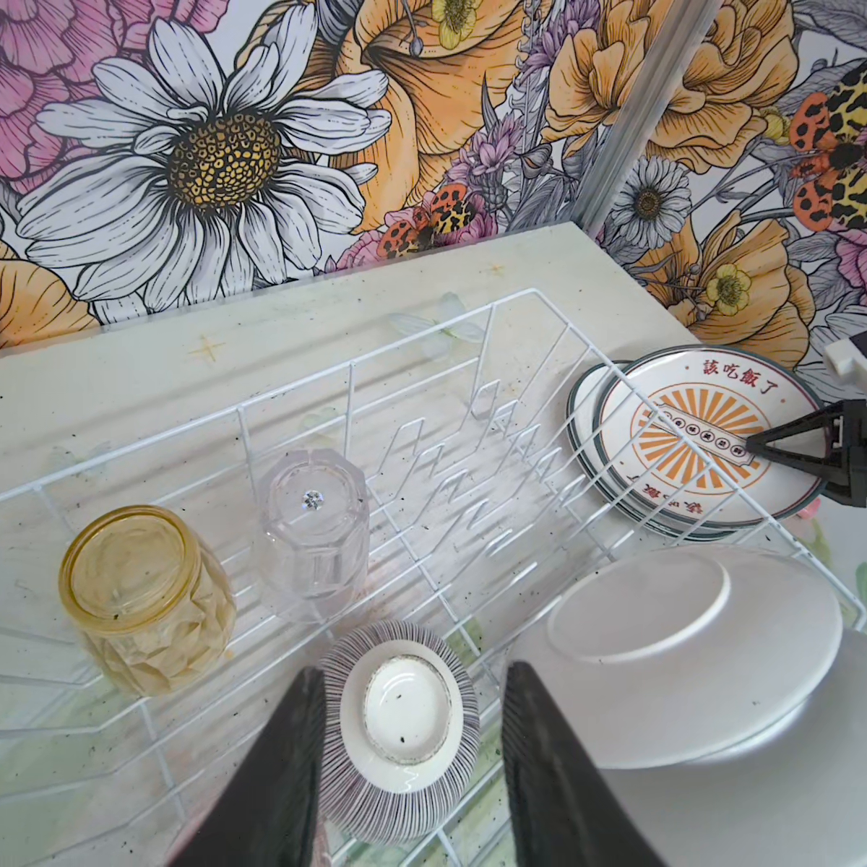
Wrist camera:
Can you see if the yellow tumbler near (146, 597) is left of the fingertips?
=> Yes.
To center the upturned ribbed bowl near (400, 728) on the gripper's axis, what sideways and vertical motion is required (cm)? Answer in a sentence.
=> To line the gripper up with the upturned ribbed bowl near (400, 728) in its own frame, it should move 0.7 cm to the left and 16.7 cm down.
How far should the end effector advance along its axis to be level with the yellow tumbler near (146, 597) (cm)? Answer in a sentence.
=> The approach-axis offset between the TCP and the yellow tumbler near (146, 597) is 11.7 cm.
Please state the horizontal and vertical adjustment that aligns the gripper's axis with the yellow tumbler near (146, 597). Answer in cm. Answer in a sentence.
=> To line the gripper up with the yellow tumbler near (146, 597) in its own frame, it should move 13.0 cm to the left and 9.3 cm down.
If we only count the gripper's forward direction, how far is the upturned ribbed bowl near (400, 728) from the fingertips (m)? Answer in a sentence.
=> Only counting the approach direction, the upturned ribbed bowl near (400, 728) is forward of the fingertip plane by 0.101 m.
